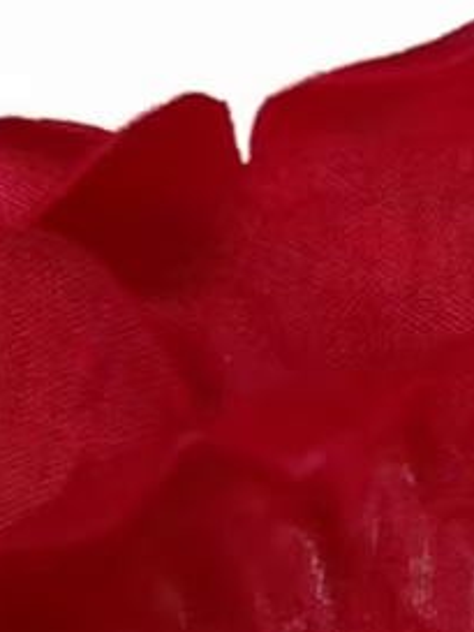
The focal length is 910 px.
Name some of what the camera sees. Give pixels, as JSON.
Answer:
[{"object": "red rose", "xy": [315, 538]}]

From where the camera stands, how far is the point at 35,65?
141mm

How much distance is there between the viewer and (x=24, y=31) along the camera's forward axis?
142mm

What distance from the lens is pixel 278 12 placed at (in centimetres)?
13.5

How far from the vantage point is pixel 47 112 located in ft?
0.459
